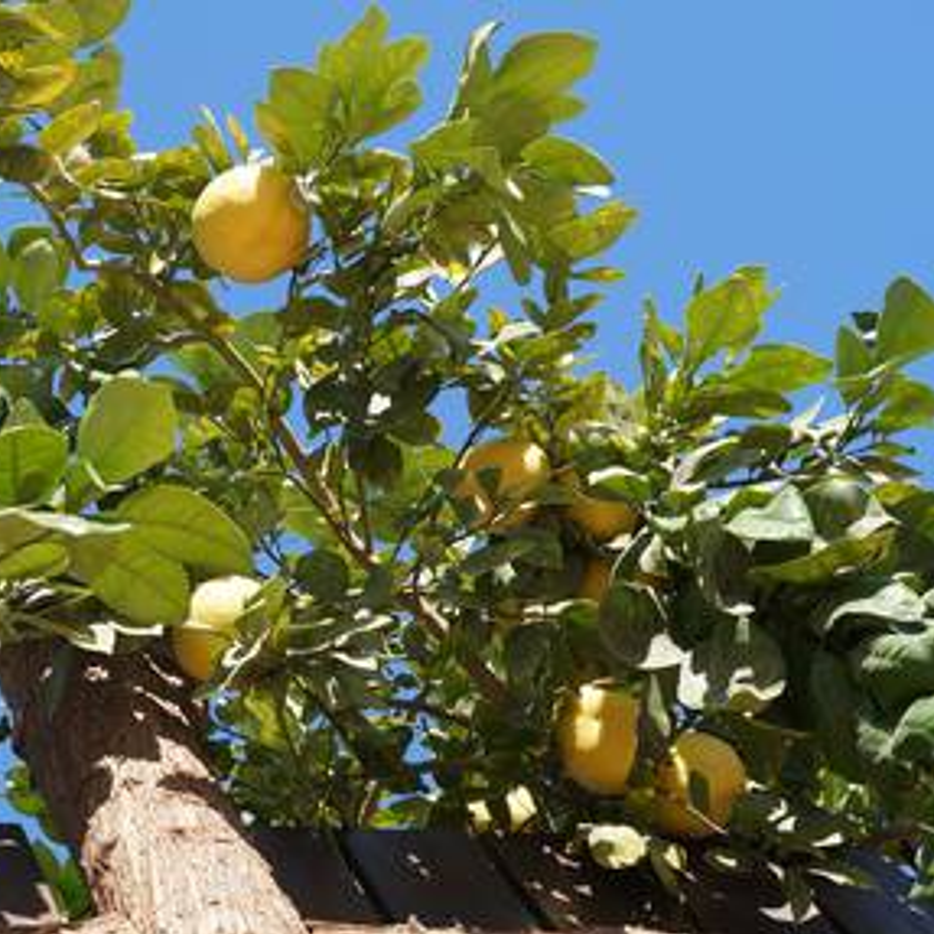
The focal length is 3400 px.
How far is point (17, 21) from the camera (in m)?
2.531
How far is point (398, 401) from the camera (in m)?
2.696
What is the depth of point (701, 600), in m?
2.619
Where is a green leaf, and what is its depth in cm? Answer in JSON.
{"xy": [187, 528], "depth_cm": 235.0}
